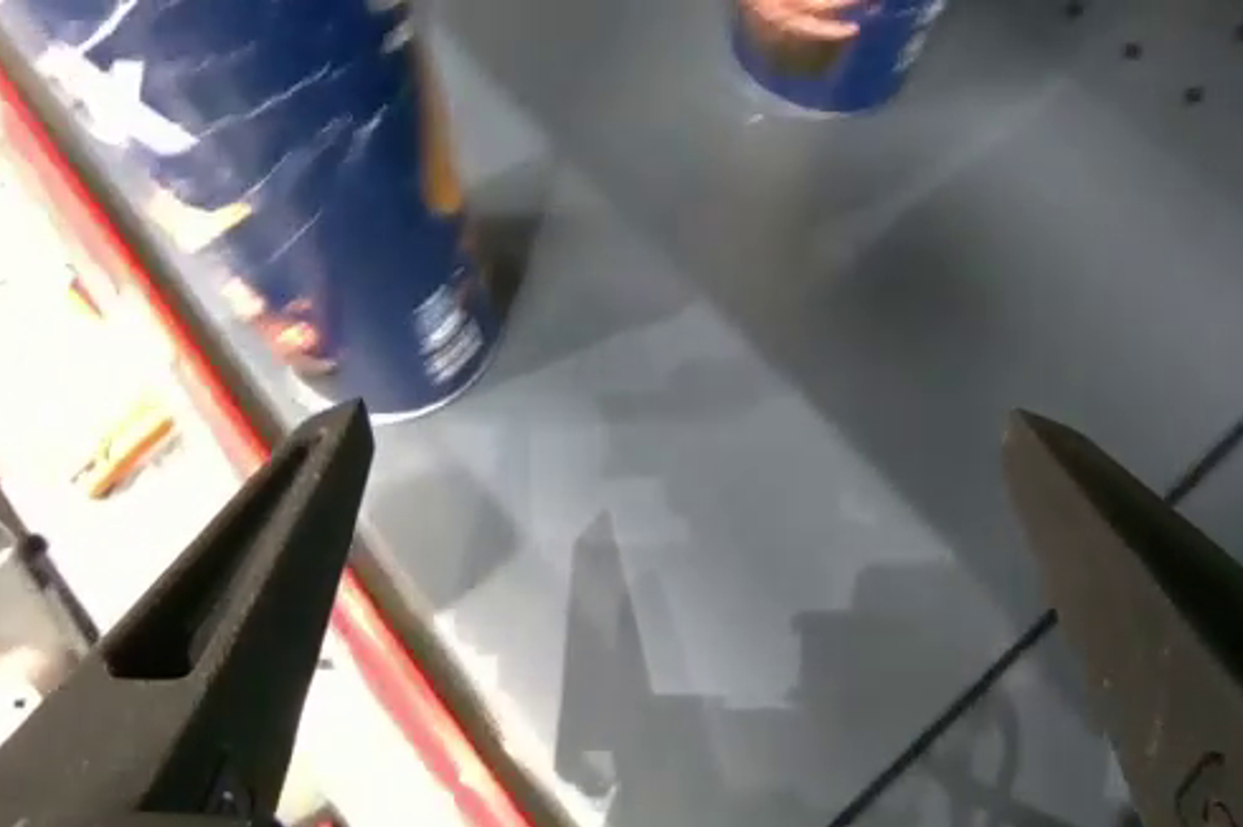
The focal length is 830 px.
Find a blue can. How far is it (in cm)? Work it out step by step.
Position in the image: (825, 52)
Edge pixels: (739, 57), (917, 57)
Size in pixels = 917 - 739 = 178 px
Actual size ≈ 5.8 cm
Distance = focal length * actual size / size in pixels = 830 * 5.8 / 178 = 27.0 cm
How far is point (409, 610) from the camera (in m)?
0.228
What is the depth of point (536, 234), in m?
0.274
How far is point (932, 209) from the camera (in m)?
0.276
